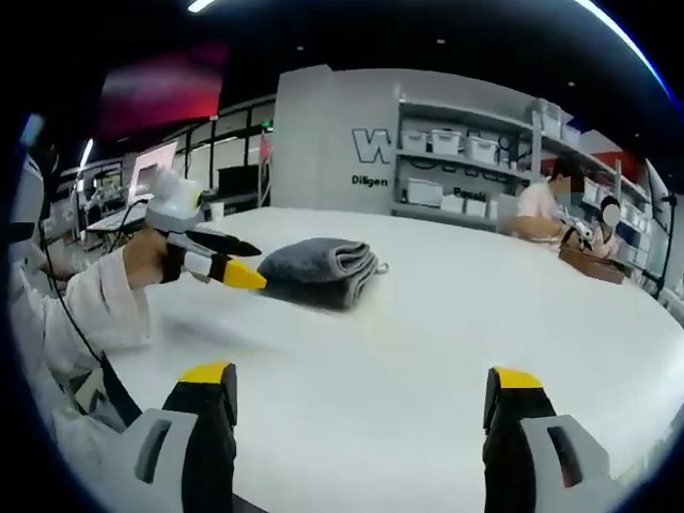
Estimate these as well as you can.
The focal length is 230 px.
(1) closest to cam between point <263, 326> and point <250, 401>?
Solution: Point <250, 401>
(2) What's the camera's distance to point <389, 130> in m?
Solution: 2.50 metres
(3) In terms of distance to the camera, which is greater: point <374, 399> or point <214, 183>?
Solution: Point <214, 183>
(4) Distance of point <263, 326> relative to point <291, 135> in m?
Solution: 3.05 metres
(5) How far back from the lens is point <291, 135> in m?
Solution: 2.61 metres
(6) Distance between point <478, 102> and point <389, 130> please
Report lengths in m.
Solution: 1.31 metres
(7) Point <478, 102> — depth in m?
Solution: 2.04 metres
